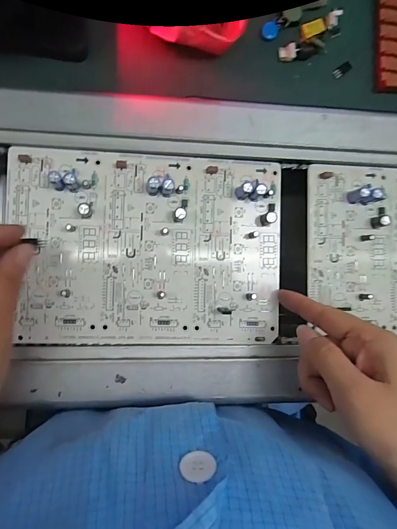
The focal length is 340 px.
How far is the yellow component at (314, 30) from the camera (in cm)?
28.9
